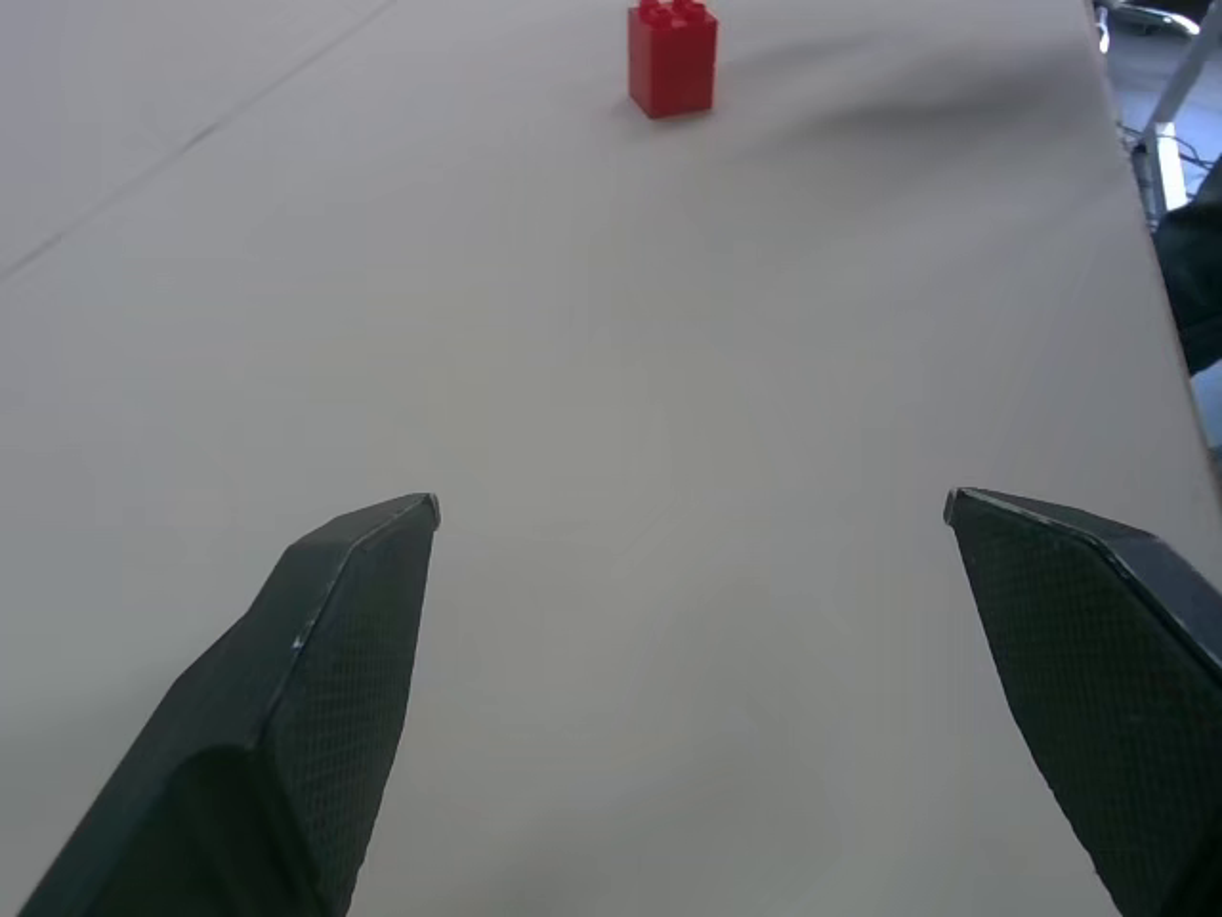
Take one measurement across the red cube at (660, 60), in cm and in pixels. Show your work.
Real size ≈ 3.8 cm
Endpoints: (629, 60), (715, 60)
Size in pixels = 715 - 629 = 86 px
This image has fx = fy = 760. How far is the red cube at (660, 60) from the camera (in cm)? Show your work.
Depth = focal length * real size / size in pixels = 760 * 3.8 / 86 = 33.6 cm
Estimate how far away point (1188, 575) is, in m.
0.068
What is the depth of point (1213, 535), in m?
0.189
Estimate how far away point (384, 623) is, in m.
0.079
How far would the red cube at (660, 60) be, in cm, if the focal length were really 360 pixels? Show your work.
Depth = focal length * real size / size in pixels = 360 * 3.8 / 86 = 15.9 cm
